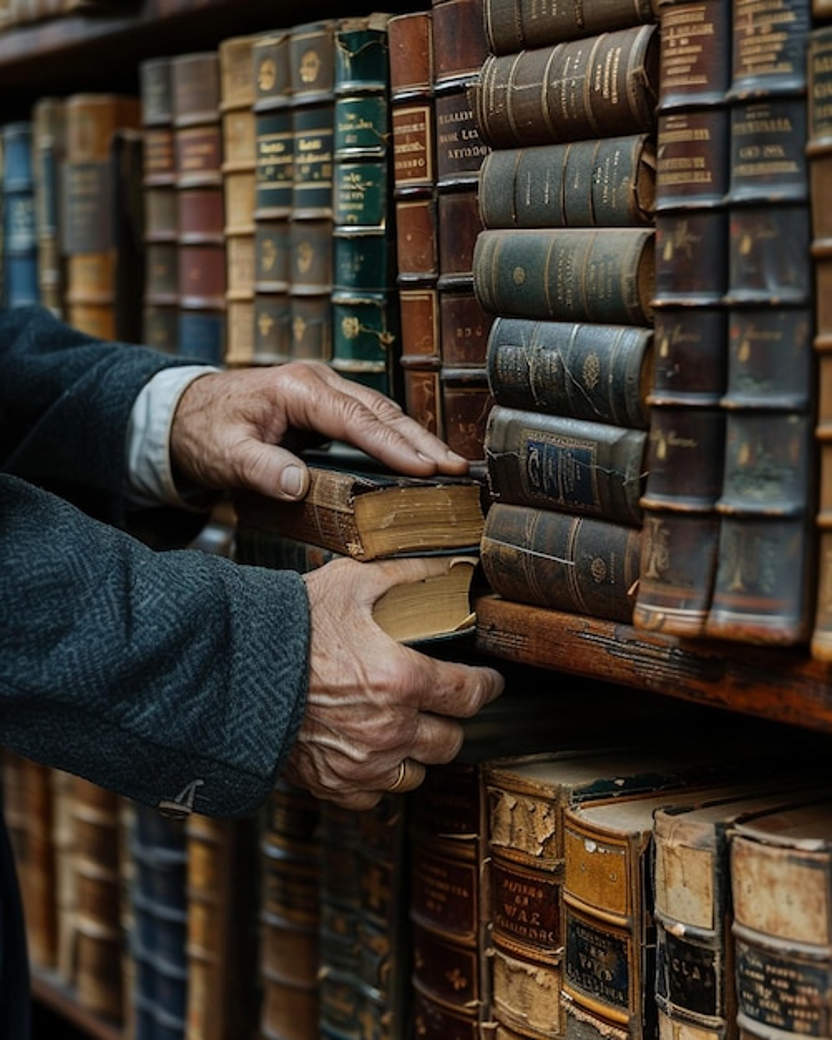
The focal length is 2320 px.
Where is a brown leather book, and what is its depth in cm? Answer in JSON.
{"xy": [273, 198], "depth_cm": 153.2}
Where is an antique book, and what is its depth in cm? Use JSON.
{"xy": [417, 211], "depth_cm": 138.9}
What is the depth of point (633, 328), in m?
1.219
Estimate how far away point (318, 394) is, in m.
1.425
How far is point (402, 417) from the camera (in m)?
1.394
